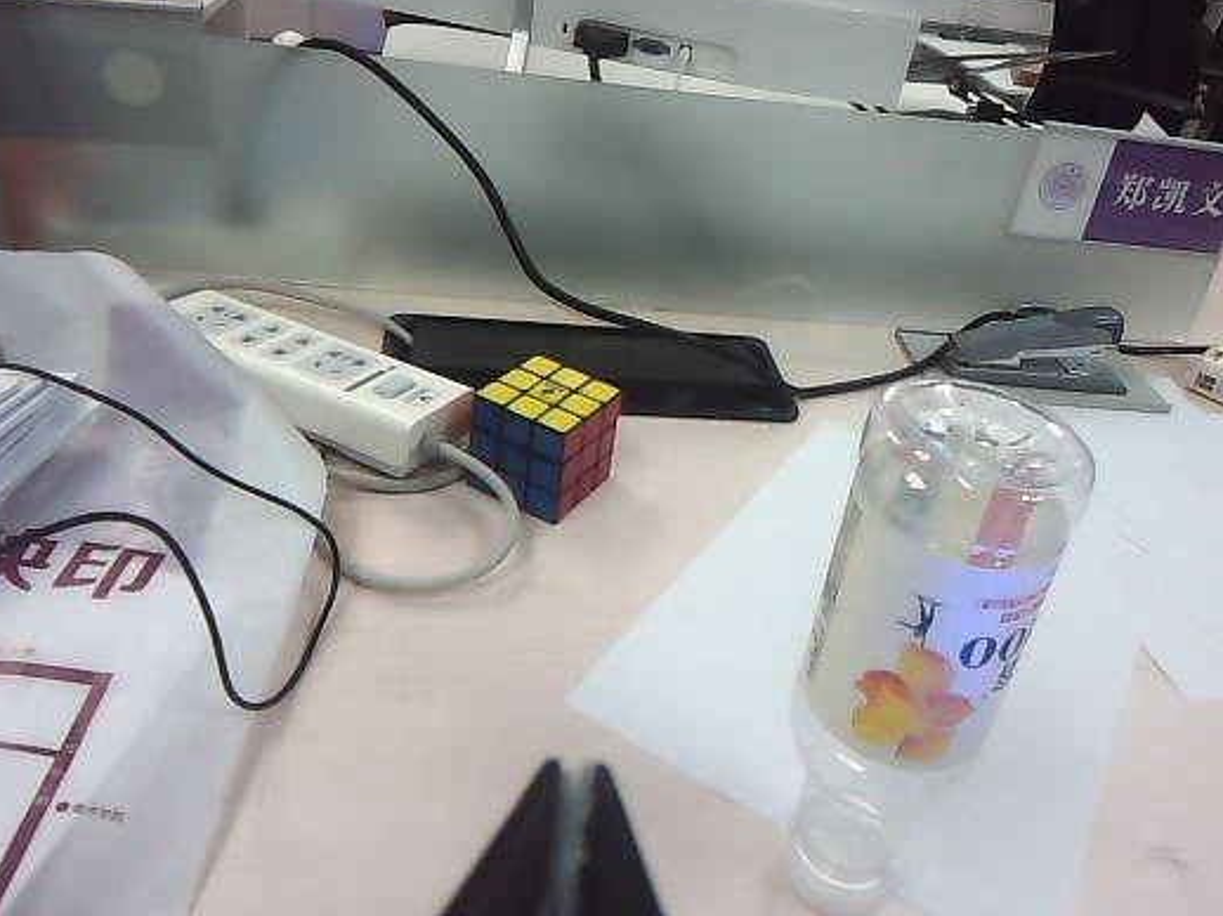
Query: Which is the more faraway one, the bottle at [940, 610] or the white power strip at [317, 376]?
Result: The white power strip
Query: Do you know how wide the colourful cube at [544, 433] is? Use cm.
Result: 7.3 cm
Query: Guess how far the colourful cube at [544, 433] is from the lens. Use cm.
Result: 53.3 cm
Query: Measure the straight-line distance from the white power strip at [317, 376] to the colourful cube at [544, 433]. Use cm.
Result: 13.0 cm
